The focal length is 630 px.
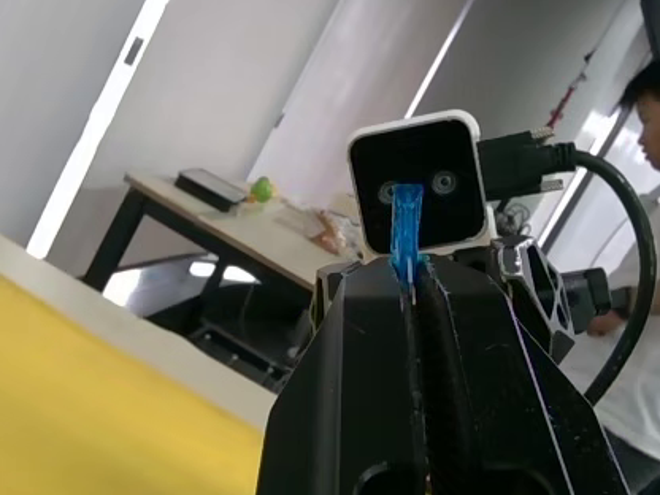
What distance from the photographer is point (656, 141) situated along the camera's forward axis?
132.6 cm

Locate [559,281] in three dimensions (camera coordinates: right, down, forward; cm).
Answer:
(7.1, 1.0, 19.0)

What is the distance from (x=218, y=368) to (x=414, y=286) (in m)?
0.645

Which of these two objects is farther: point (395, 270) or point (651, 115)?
point (651, 115)

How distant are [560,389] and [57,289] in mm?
693

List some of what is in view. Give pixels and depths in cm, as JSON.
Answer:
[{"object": "small blue fuse", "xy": [405, 227], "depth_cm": 10.6}]

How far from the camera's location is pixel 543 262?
19.0 cm

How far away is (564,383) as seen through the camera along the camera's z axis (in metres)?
0.068

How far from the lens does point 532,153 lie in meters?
0.209

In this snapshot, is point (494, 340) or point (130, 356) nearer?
point (494, 340)

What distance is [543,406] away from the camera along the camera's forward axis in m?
0.064

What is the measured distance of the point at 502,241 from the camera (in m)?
0.197

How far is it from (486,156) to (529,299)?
0.056 metres

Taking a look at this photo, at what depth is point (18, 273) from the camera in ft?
2.197

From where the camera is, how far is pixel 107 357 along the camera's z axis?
594 mm

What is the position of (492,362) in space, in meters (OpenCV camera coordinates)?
(0.018, 0.012, 0.067)

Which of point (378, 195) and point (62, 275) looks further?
point (62, 275)
